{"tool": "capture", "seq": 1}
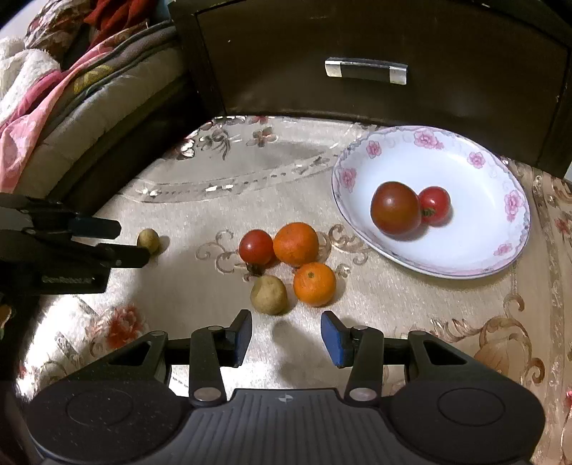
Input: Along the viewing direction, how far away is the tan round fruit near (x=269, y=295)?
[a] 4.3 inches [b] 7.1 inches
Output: b
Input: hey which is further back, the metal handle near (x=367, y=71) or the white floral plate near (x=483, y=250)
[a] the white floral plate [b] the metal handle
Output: b
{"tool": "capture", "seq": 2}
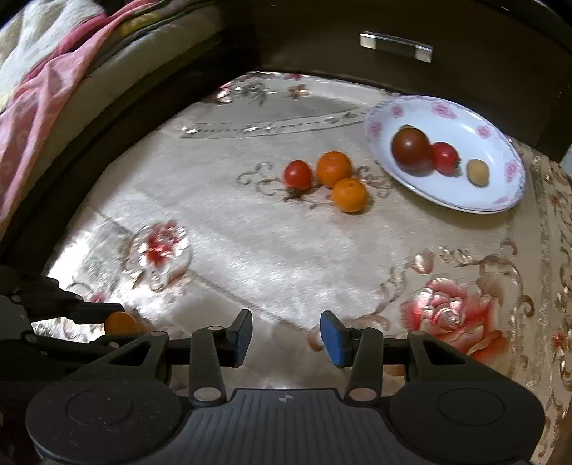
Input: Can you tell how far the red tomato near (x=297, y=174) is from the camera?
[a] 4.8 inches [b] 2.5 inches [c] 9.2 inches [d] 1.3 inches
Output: c
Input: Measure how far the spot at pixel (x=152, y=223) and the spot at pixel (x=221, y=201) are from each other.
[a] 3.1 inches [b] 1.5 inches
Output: a
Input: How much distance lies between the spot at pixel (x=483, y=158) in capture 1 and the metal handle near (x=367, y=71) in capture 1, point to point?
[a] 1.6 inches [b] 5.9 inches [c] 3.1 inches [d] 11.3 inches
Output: b
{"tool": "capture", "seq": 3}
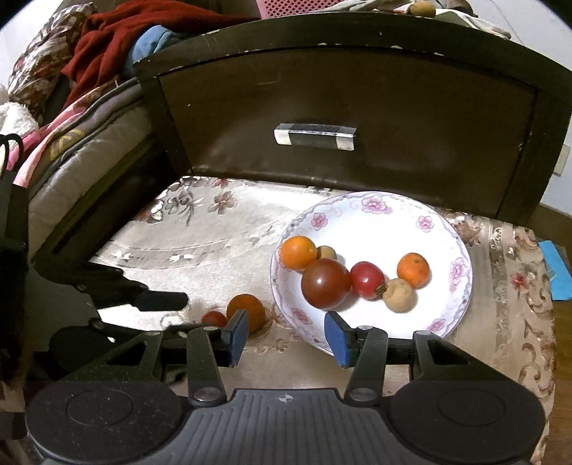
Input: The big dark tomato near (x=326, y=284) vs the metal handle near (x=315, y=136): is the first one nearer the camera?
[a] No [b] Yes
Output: b
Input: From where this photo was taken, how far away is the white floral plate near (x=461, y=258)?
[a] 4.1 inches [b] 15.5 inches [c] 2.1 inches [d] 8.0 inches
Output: d
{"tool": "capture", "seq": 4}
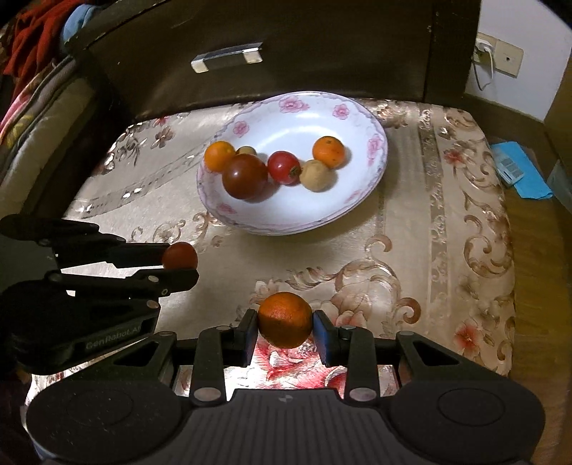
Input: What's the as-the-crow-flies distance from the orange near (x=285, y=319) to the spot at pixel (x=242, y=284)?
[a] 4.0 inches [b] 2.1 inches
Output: a
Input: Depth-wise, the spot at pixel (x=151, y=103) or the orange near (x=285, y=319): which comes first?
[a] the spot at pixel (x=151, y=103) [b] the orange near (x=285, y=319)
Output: b
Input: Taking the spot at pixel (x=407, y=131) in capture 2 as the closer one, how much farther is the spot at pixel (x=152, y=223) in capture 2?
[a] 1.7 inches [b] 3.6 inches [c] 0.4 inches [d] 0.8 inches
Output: a
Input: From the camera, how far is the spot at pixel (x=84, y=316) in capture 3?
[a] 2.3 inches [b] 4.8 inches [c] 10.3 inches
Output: b
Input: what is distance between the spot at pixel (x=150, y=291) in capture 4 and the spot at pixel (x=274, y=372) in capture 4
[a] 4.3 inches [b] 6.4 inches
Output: a
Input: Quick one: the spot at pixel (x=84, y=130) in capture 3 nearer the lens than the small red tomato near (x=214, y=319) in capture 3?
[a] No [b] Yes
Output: a
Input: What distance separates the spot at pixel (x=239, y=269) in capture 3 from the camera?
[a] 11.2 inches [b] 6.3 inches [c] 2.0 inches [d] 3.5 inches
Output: a
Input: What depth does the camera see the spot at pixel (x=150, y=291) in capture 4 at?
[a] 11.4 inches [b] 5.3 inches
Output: b
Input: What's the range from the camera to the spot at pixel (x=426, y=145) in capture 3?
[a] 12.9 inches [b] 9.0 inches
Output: b
